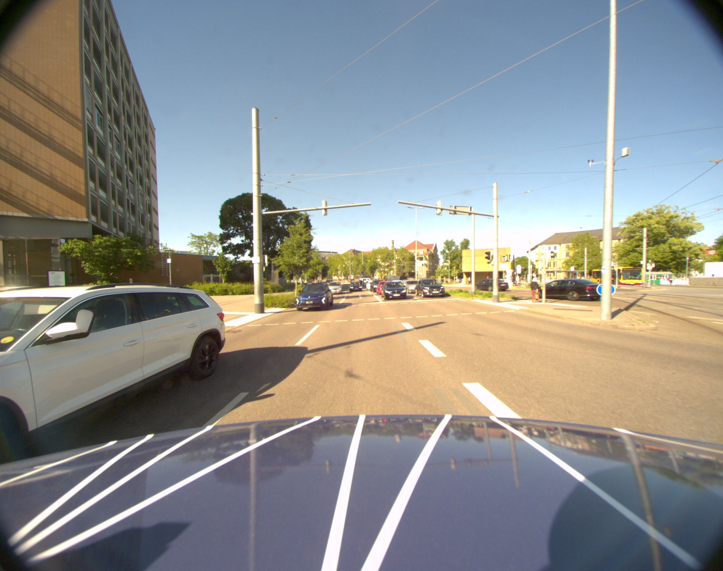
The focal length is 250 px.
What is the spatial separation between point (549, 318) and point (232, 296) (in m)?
28.2

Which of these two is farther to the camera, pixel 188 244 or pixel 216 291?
pixel 188 244

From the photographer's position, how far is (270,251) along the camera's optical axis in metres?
57.2

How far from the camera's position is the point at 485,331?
7.98 m

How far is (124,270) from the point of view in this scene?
29.3 m

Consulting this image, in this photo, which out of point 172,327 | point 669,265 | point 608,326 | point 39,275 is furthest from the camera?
point 669,265

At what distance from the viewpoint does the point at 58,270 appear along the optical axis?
26.5 metres

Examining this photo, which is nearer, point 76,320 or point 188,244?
point 76,320

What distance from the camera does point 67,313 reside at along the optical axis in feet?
8.75

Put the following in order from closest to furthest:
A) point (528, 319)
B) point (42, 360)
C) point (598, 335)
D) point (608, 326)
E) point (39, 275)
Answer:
point (42, 360) → point (598, 335) → point (608, 326) → point (528, 319) → point (39, 275)

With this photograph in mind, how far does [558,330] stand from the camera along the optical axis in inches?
308

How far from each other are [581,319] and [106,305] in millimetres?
12449

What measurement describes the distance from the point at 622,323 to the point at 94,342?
1235 centimetres

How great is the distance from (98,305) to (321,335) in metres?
5.91

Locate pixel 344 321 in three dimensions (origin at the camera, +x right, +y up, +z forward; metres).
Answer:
(-0.79, -1.46, 11.27)

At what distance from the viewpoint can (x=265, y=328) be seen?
1016 centimetres

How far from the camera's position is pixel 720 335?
671 cm

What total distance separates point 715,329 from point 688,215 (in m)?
98.7

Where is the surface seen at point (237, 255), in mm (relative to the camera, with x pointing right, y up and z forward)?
(-26032, 6776, 52534)

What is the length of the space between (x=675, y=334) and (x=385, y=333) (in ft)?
26.2

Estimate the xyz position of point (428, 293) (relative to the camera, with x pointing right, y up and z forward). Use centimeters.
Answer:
(530, -38, 2040)

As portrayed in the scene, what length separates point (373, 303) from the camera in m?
18.4

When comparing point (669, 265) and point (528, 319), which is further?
point (669, 265)
